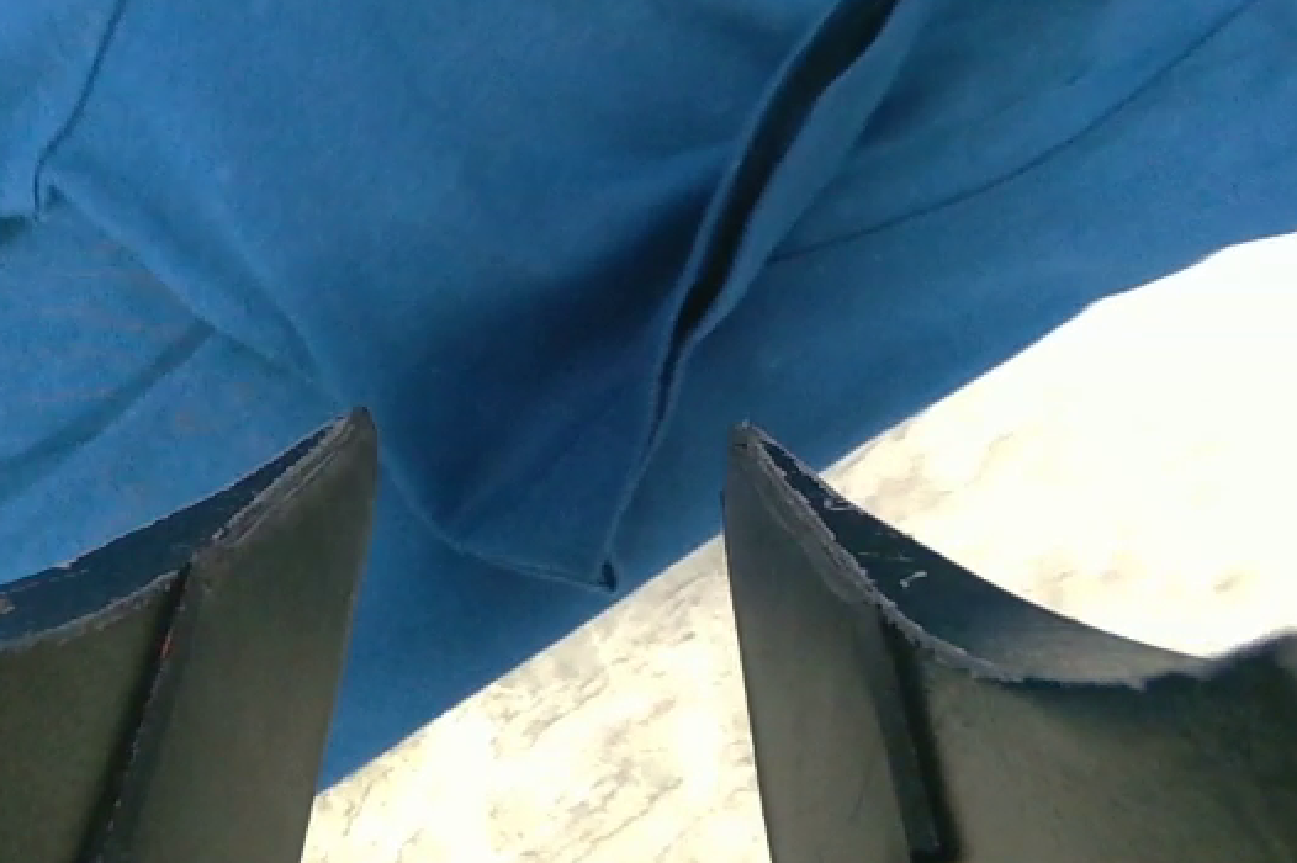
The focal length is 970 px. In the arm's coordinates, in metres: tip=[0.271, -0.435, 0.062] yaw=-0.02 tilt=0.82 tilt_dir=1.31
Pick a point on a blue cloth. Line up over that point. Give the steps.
Blue cloth: pixel (575, 102)
Where the gripper would land: (515, 411)
Error right in the picture ≈ 0.013 m
Error up in the picture ≈ 0.057 m
Picture right, in the arm's axes = (cos(yaw), sin(yaw)) = (cos(-0.02), sin(-0.02)) = (1.000, -0.020)
Picture up, in the arm's axes = (-sin(yaw), cos(yaw)) = (0.020, 1.000)
Move = error right · picture right + error up · picture up = 0.013 · (1.000, -0.020) + 0.057 · (0.020, 1.000) = (0.014, 0.057) m
New position = tip + move = (0.271, -0.435) + (0.014, 0.057) = (0.285, -0.378) m
Length of the move = √(0.014² + 0.057²) = 0.059 m
Lined up before moving (within 0.02 m)? 0.059 ≥ 0.02, so no
